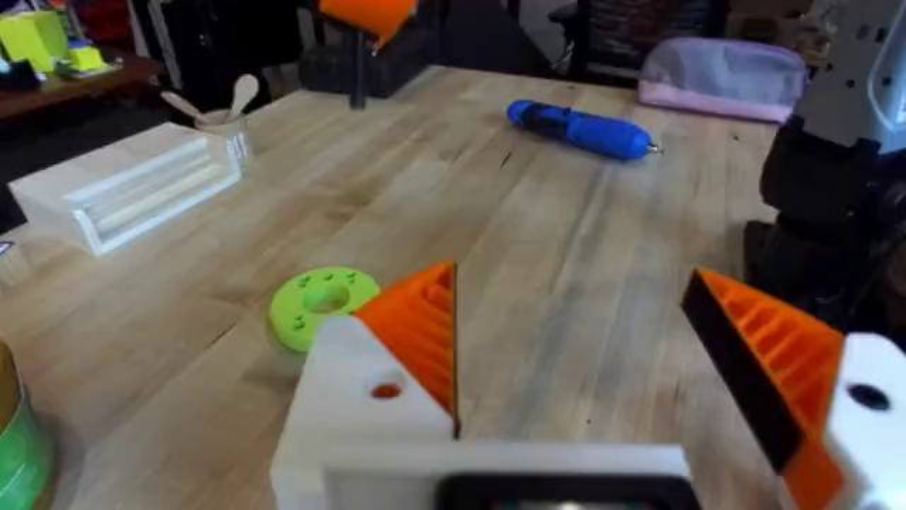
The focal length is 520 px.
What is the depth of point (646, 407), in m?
0.35
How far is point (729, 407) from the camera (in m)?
0.35
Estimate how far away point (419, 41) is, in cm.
91.9
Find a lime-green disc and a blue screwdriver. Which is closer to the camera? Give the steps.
Lime-green disc: at (329, 291), depth ~ 43.0 cm
Blue screwdriver: at (612, 136), depth ~ 64.2 cm
Compare the depths: 43.0 < 64.2
Closer: lime-green disc
